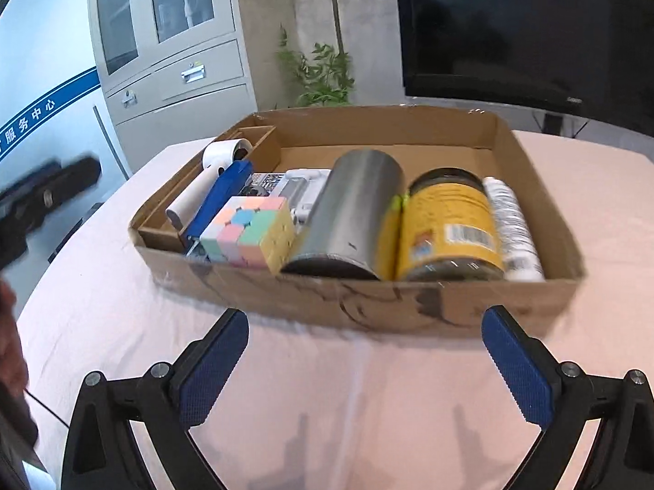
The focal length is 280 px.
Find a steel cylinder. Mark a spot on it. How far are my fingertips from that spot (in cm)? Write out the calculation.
Where the fingertips would meet: at (365, 301), depth ~ 12.9 cm
Steel cylinder: at (350, 206), depth ~ 22.7 cm
Forward = object depth - fingertip depth = 22.7 - 12.9 = 9.8 cm
Right of the fingertips ~ -1.1 cm
Down from the fingertips ~ -5.1 cm
Total distance = sqrt(forward**2 + right**2 + down**2) = sqrt(9.8**2 + (-1.1)**2 + (-5.1)**2) = 11.1 cm
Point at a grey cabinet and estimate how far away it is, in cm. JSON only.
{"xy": [165, 23], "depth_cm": 58.4}
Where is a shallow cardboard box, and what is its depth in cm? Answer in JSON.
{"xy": [523, 182], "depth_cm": 29.4}
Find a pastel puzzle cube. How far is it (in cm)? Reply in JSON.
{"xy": [252, 229], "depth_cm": 20.8}
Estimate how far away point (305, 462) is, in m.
0.148
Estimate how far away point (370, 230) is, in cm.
21.1
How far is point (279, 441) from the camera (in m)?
0.161
